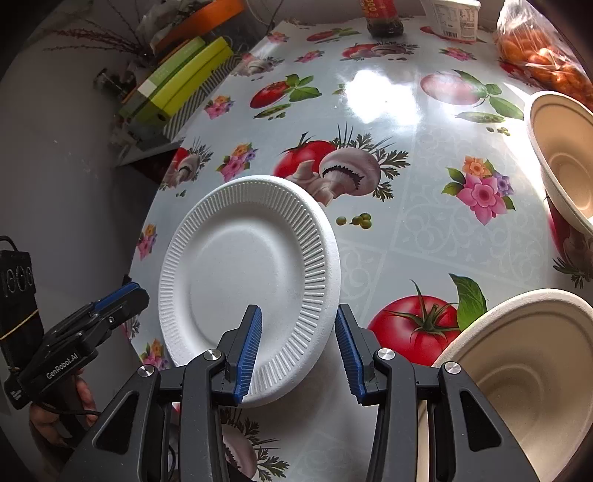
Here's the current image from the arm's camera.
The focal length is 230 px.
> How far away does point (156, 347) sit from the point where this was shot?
21.0 cm.
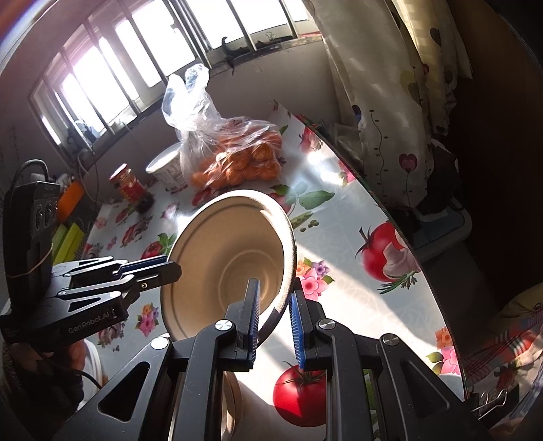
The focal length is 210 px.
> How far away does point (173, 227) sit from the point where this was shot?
38.4 cm.
